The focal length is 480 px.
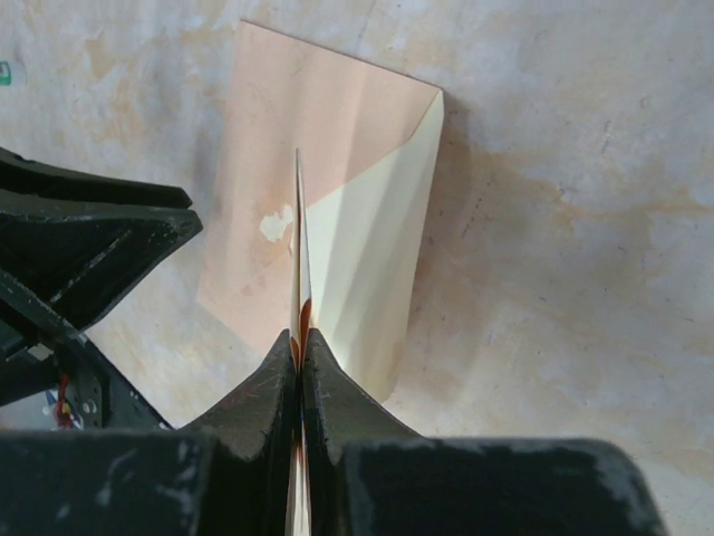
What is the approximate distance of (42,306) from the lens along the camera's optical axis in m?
0.197

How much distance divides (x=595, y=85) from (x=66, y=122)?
1.195ft

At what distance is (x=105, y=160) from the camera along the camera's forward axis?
329 mm

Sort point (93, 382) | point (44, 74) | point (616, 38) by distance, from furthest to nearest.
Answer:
point (93, 382), point (44, 74), point (616, 38)

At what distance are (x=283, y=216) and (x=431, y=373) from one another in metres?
0.100

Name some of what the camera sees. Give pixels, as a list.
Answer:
- cream letter (290,243)

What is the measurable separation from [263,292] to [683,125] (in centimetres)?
18.8

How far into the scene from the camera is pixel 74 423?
477 millimetres

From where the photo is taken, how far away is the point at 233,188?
9.88 inches

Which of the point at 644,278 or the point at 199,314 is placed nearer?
the point at 644,278

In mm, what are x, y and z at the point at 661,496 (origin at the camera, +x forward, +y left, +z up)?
(159, -96, -72)

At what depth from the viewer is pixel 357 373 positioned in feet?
0.727

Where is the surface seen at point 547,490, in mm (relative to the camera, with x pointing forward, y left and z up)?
(33, -12, -15)

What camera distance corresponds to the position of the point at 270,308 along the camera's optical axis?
9.96 inches

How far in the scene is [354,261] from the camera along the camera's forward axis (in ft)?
0.693

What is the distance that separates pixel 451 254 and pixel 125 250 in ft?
0.490

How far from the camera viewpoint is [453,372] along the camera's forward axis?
195mm

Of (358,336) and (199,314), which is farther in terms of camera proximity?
(199,314)
